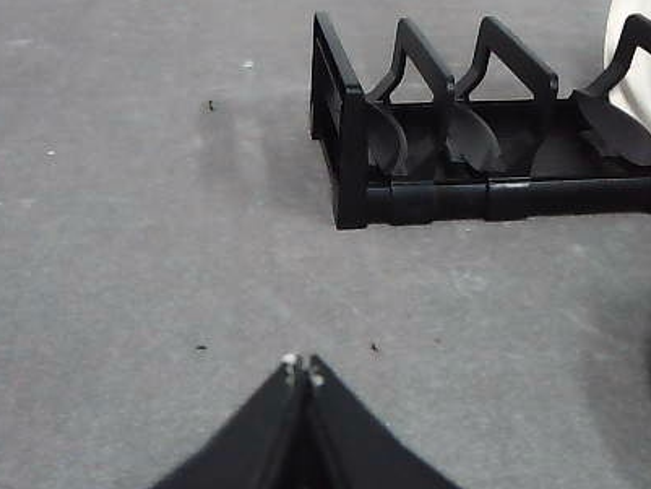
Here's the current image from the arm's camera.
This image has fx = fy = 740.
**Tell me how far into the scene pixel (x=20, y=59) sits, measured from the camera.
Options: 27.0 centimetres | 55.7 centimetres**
55.7 centimetres

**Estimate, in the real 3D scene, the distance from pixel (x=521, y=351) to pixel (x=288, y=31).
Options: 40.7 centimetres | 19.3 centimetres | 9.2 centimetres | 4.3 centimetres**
40.7 centimetres

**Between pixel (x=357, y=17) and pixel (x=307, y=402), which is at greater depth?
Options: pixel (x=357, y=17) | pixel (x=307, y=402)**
pixel (x=357, y=17)

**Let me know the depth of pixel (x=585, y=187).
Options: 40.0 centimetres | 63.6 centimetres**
40.0 centimetres

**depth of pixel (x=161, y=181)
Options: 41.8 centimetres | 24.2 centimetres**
41.8 centimetres

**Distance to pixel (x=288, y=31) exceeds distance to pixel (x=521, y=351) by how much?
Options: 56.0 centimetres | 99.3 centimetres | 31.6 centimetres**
31.6 centimetres

